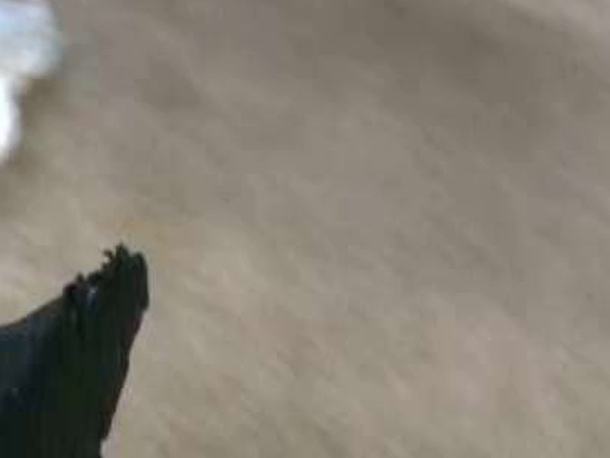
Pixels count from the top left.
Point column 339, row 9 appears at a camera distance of 397 millimeters.
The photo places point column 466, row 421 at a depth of 280 millimeters.
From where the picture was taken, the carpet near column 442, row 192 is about 340 millimeters away.
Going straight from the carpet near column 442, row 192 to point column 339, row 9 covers 105 millimeters.
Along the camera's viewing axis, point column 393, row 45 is 389 millimeters out.
